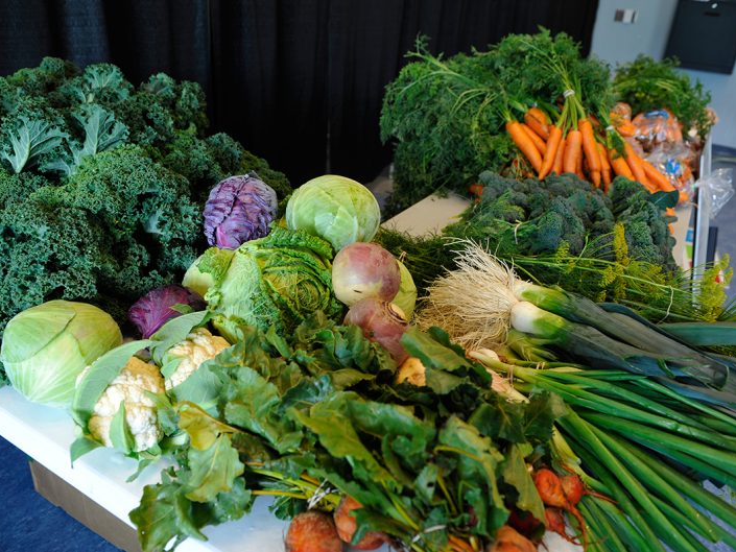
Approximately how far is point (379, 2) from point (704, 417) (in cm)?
374

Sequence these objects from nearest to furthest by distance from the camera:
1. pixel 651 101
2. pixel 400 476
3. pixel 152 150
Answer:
pixel 400 476, pixel 152 150, pixel 651 101

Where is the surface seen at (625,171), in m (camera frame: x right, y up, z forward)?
(1.19, 0.48, 2.52)

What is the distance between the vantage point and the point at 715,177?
2933mm

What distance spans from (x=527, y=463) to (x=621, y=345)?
0.35 meters

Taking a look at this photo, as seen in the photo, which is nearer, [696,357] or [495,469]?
[495,469]

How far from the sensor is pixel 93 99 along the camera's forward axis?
140 centimetres

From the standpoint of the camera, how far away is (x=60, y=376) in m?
0.99

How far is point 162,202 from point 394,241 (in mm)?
693

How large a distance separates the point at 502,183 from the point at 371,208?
68 cm

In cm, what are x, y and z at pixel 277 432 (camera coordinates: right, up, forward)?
(-13, -23, 79)

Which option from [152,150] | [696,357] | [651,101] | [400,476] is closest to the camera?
[400,476]

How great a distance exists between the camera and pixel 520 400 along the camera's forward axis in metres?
1.01

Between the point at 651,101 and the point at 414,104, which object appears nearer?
the point at 414,104

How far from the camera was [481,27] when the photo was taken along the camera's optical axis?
557 cm

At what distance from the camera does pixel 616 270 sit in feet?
4.61

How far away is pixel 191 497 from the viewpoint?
0.74 metres

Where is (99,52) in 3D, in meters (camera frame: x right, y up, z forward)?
(-1.06, 0.89, 2.12)

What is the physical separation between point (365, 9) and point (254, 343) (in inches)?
140

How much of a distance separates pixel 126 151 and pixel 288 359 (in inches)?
25.7

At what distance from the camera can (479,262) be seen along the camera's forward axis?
1.43 m

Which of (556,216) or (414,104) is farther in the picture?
(414,104)

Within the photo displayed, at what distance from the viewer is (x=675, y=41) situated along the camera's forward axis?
6.97m
